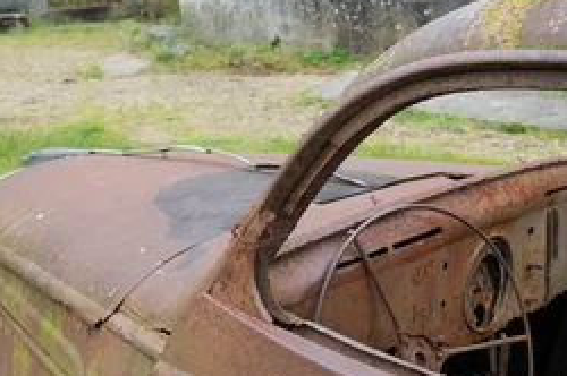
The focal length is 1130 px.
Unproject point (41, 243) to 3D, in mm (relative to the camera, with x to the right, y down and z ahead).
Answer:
(-494, 114, 2347)

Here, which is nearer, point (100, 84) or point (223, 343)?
point (223, 343)

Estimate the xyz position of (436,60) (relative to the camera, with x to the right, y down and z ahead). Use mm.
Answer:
(213, -178, 1554)

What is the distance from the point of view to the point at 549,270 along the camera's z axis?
2.46m

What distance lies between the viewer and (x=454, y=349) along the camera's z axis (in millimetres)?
2099

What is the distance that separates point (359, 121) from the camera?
1.66 m

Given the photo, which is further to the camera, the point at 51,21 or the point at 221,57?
the point at 51,21

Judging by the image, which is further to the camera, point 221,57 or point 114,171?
point 221,57

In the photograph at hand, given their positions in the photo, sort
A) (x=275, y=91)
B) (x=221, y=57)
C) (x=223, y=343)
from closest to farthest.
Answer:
(x=223, y=343), (x=275, y=91), (x=221, y=57)

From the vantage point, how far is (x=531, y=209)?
238 centimetres

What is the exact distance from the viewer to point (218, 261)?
1797 millimetres

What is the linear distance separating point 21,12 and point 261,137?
9.64m

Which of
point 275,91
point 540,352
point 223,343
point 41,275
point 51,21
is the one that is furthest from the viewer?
point 51,21

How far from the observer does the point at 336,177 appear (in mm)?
2564

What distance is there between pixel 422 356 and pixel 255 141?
18.4ft

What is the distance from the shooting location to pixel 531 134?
7.58 metres

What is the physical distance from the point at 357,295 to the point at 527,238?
54 centimetres

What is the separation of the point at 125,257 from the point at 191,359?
0.42 metres

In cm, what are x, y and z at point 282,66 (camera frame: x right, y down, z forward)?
(-1, -119, 1107)

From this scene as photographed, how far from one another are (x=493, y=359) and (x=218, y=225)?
0.64 metres

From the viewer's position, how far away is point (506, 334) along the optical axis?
2498 millimetres

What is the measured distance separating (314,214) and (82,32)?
1345cm

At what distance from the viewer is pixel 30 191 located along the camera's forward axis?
2694 millimetres
